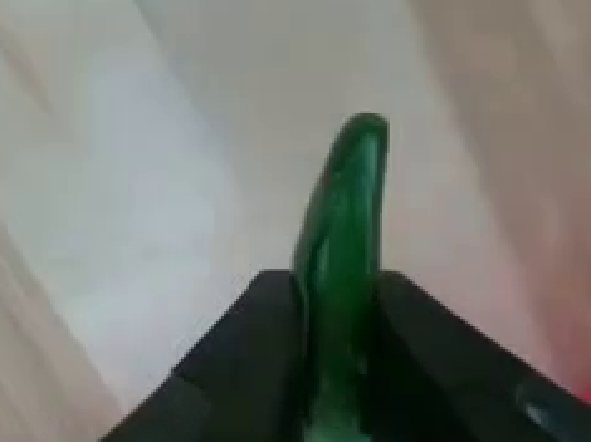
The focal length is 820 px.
In this picture, how far from the camera is the slim green chilli @ [343, 202]?
1: 0.139 meters
2: 0.050 meters
3: 0.099 meters
4: 0.070 meters
=> 3
The point at [564, 11] closer than 0.33 meters to the lens?
1: No
2: Yes
=> 2
Estimate the true distance between the point at [564, 11] and the slim green chilli @ [343, 202].
1: 0.041 meters
2: 0.147 meters
3: 0.077 meters
=> 3
From the point at [172, 64], how far is the point at [33, 1]?
1: 0.007 meters
2: 0.026 meters
3: 0.013 meters
=> 2
Camera distance of the point at [154, 76]?
1: 0.068 meters
2: 0.100 meters
3: 0.146 meters
=> 3
Give the depth of the point at [33, 1] relative to the camera.
1: 0.139 meters
2: 0.247 meters
=> 1
Camera distance of the point at [514, 237]?
1: 0.106 meters
2: 0.266 meters
3: 0.067 meters
4: 0.168 meters
=> 4
